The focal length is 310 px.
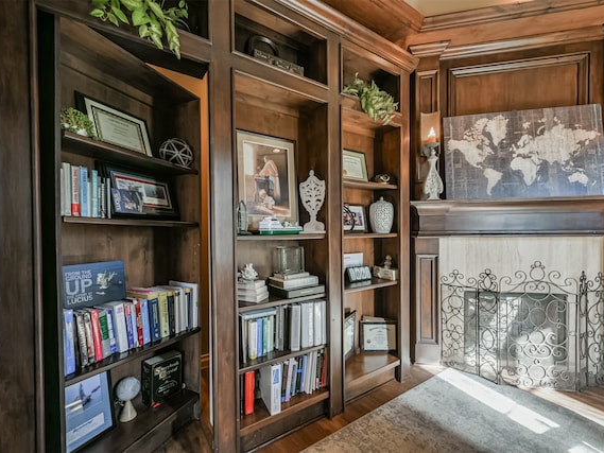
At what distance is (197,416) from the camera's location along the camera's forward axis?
1.93m

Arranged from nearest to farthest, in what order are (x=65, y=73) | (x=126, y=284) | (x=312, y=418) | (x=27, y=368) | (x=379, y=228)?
(x=27, y=368)
(x=65, y=73)
(x=126, y=284)
(x=312, y=418)
(x=379, y=228)

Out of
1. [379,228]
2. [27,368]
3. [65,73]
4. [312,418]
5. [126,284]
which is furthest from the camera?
[379,228]

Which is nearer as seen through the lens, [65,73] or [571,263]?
[65,73]

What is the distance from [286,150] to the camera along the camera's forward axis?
218 centimetres

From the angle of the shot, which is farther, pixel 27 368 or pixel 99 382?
pixel 99 382

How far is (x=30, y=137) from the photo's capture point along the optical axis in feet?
3.53

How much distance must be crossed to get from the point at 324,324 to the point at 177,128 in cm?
156

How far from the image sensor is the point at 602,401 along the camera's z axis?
7.46ft

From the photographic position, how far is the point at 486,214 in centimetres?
264

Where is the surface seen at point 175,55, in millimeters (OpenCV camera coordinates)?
(-602, -812, 1459)

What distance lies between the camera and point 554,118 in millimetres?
2539

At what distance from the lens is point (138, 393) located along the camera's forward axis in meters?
1.73

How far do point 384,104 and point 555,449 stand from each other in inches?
92.1

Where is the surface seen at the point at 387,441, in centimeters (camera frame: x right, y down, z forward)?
(50, 126, 185)

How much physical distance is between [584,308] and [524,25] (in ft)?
7.43

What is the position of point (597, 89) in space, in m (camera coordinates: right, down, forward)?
(2.31, -1.08, 2.54)

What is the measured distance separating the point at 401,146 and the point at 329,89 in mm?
843

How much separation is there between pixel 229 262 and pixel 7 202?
0.91 metres

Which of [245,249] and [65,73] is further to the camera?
[245,249]

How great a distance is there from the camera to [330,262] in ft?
6.76

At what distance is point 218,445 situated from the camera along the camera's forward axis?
1.58 metres

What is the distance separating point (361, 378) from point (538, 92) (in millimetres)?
2681
